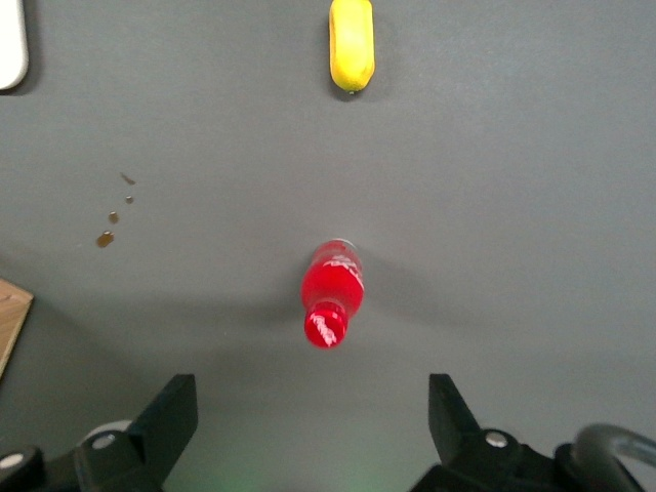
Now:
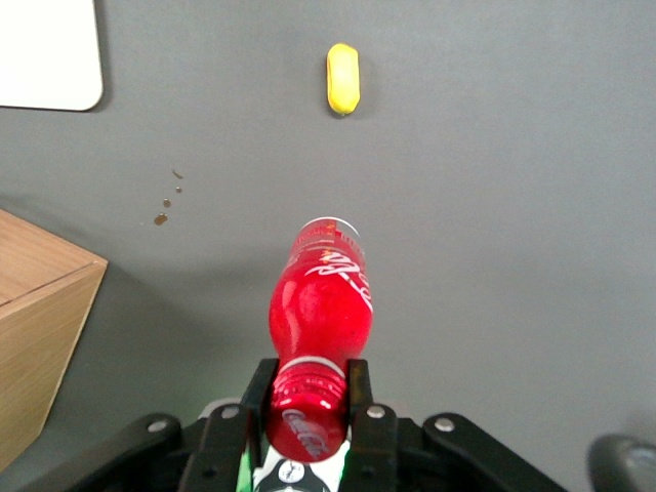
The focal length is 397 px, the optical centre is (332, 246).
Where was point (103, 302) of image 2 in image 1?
[25, 353]
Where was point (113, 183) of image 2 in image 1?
[42, 191]
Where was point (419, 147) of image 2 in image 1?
[457, 139]
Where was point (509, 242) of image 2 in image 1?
[584, 271]
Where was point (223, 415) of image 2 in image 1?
on the gripper
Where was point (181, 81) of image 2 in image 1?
[134, 52]
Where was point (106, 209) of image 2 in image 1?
[32, 225]
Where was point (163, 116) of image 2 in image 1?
[109, 99]
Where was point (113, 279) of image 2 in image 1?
[39, 320]
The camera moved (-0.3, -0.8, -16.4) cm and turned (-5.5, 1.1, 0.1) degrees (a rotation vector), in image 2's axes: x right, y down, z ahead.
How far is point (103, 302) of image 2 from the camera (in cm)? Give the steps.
In image 1: (25, 353)
Lens distortion: small
With the camera's turn undone = (25, 353) rotated by (5.5, -1.1, -0.1) degrees = (19, 315)
Shift in x = 19 - 103 = -84 px
Pixels from centre = 19 - 332 = -313 px
Depth = (focal length * move right - pixels from centre * move ahead) / shift = (397 * (-0.3) - (-313) * (-16.4)) / (-84) = (-119.1 - 5133.2) / (-84) = -5252.3 / (-84) = 62.5 cm
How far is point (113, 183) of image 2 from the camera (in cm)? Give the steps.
In image 1: (42, 191)
Lens distortion: small
With the camera's turn undone = (42, 191) rotated by (5.5, -1.1, -0.1) degrees = (25, 151)
Shift in x = 25 - 113 = -88 px
Pixels from centre = 25 - 332 = -307 px
Depth = (focal length * move right - pixels from centre * move ahead) / shift = (397 * (-0.3) - (-307) * (-16.4)) / (-88) = (-119.1 - 5034.8) / (-88) = -5153.9 / (-88) = 58.6 cm
